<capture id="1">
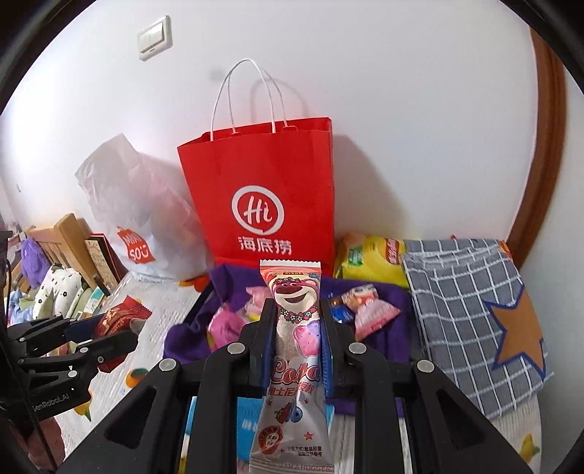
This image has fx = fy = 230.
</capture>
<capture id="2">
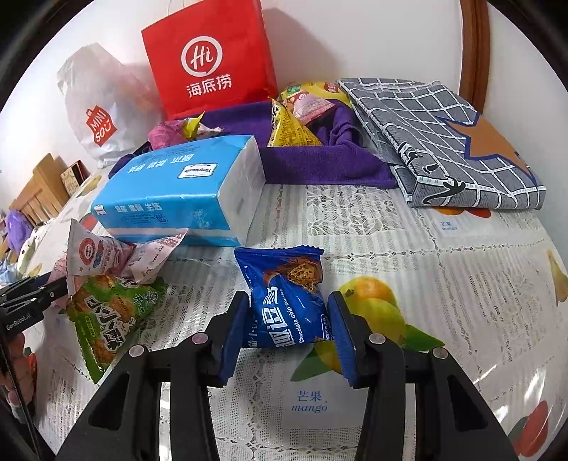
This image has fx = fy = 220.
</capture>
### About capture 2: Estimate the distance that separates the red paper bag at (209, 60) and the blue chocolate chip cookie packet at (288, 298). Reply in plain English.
Around 40.4 cm, point to point.

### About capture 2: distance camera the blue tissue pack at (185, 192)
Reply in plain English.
The camera is 12.4 cm from the blue tissue pack at (185, 192).

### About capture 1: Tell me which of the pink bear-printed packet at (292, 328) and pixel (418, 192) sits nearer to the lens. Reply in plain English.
The pink bear-printed packet at (292, 328) is closer.

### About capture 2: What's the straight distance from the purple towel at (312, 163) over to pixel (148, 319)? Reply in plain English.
approx 18.7 cm

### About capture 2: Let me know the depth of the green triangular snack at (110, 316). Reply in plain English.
I'd estimate 9.7 cm.

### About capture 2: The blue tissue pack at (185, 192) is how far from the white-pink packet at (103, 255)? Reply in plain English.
~7.1 cm

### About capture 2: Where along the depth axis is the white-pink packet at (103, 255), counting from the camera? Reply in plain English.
10.3 cm, roughly.

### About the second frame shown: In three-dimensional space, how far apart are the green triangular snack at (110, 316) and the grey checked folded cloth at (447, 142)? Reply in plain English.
It comes to 38.9 cm.

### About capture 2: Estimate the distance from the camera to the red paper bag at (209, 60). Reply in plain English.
Looks like 26.7 cm.

